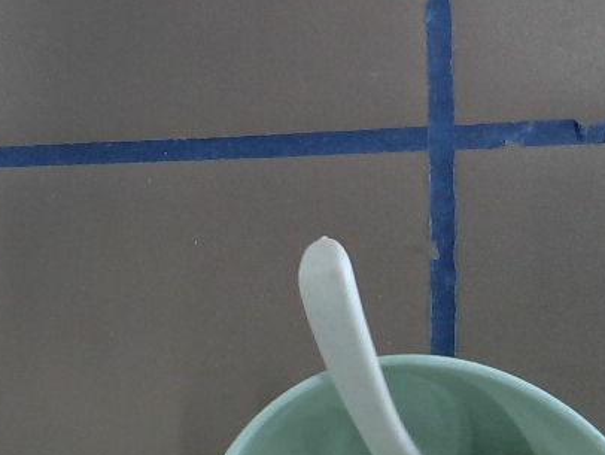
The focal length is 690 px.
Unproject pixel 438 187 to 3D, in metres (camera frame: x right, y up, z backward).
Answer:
(0.052, 0.015, -0.270)

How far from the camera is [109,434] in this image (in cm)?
27.5

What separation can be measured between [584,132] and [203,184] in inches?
5.82

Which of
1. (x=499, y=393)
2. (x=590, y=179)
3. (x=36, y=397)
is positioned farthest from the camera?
(x=36, y=397)

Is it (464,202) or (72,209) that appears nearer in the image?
(464,202)

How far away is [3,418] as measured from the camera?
0.929ft

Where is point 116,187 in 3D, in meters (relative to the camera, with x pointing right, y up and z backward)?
(-0.080, 0.018, -0.294)

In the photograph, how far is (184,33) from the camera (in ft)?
0.989

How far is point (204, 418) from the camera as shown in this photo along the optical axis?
0.883 feet

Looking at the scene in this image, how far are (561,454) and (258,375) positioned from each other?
0.111 m

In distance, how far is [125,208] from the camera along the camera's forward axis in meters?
0.291

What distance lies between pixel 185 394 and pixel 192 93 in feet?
0.417

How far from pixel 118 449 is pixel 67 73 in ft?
0.550

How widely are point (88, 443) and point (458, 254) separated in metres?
0.166

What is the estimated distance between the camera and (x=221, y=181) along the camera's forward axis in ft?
0.938

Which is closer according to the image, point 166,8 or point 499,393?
point 499,393

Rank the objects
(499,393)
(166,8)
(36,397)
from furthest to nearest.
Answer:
(166,8)
(36,397)
(499,393)

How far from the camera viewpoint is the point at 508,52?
0.275 metres

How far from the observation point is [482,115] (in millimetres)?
272

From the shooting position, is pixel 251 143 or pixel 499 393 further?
pixel 251 143

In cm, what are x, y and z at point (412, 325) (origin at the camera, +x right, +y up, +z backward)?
(4.1, -3.7, -26.2)

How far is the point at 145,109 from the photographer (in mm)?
298

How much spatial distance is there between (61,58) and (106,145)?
4.9 cm
